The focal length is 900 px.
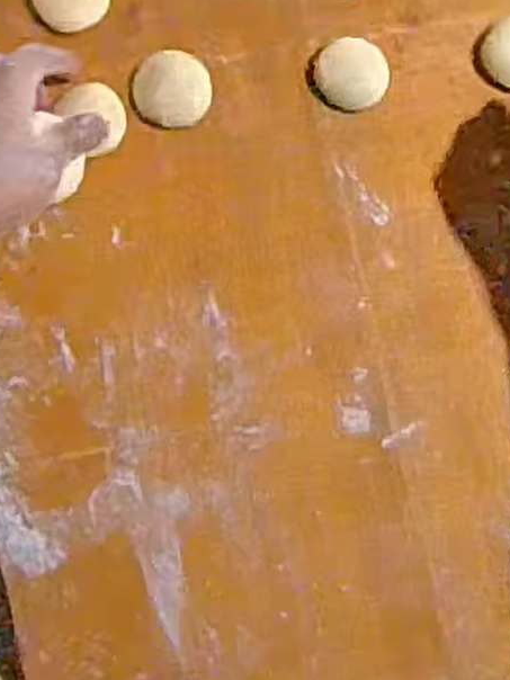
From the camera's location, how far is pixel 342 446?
1.709 ft

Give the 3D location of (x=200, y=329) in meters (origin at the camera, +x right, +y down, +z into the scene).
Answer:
(-0.032, -0.006, 0.532)

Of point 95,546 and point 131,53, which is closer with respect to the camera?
point 95,546

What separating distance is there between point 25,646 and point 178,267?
23.3cm

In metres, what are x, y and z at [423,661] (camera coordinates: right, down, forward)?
(0.095, 0.182, 0.497)

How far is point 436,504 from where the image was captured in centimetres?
51.3

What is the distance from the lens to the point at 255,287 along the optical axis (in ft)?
1.766

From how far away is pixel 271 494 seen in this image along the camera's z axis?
20.30 inches

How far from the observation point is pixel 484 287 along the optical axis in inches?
21.19

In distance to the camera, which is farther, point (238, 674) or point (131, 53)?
point (131, 53)

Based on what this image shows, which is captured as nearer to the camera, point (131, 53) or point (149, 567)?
point (149, 567)

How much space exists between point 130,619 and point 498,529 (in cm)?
21.5

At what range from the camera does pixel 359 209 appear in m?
0.547

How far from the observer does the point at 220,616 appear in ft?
1.652

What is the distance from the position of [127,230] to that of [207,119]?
8.4 centimetres

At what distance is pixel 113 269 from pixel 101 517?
0.474 ft

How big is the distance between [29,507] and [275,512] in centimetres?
13.9

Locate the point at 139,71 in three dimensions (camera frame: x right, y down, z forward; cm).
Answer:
(-7.0, -16.2, 55.6)

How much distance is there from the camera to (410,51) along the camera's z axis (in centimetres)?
55.9

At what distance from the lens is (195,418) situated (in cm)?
52.1

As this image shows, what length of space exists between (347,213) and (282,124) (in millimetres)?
68
